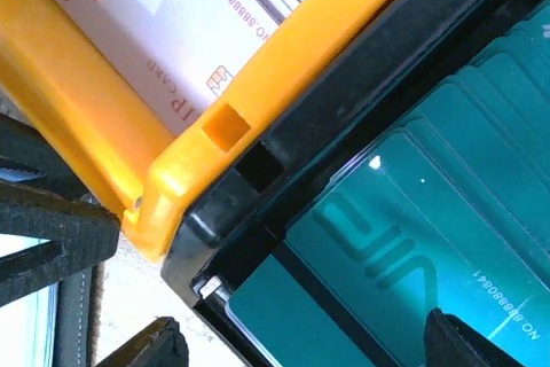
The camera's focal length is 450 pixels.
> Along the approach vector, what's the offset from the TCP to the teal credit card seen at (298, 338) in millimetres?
25 mm
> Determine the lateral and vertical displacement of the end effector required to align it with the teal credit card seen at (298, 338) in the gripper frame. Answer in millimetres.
2 mm to the left, then 25 mm down
